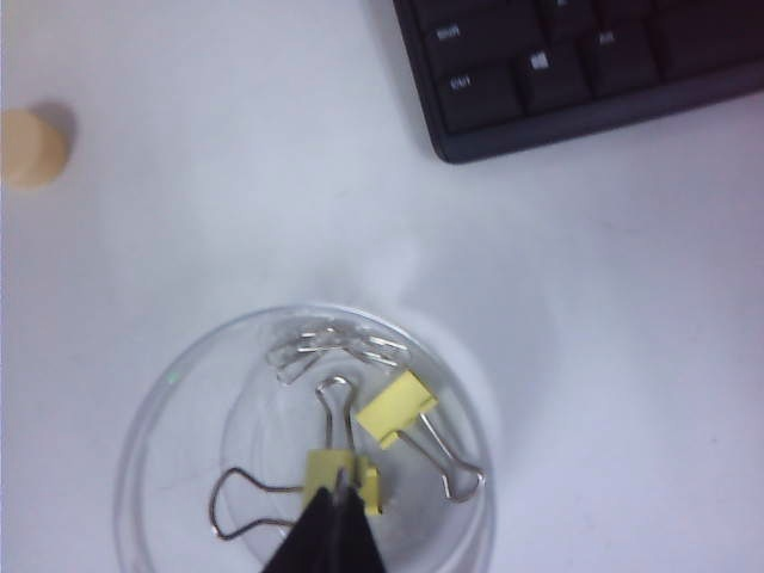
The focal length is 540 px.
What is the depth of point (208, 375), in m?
0.209
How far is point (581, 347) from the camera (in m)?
0.194
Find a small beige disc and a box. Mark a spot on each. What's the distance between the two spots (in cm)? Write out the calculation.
Small beige disc: at (30, 146), depth ≈ 22.5 cm
Box: at (179, 370), depth ≈ 21.0 cm
Gap across the image ≈ 11.3 cm
Depth gap = 22.5 − 21.0 = 1.5 cm
Distance = √(gap across the image² + depth gap²) = √(11.3² + 1.5²) = 11.4 cm
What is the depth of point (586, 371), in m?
0.192
